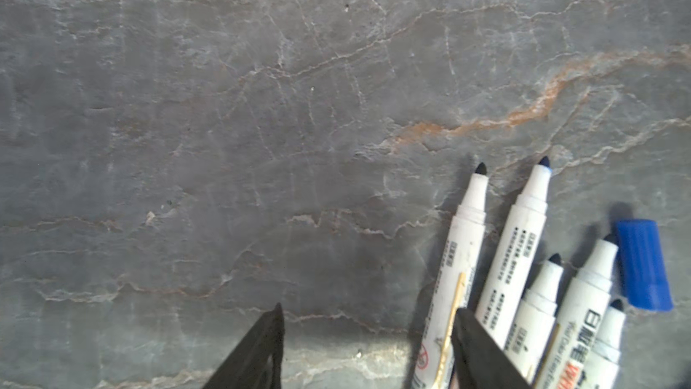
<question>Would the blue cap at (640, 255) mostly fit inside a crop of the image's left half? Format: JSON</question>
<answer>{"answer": "no"}</answer>
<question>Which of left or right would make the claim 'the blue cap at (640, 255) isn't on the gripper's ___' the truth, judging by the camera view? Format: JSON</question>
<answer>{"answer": "left"}</answer>
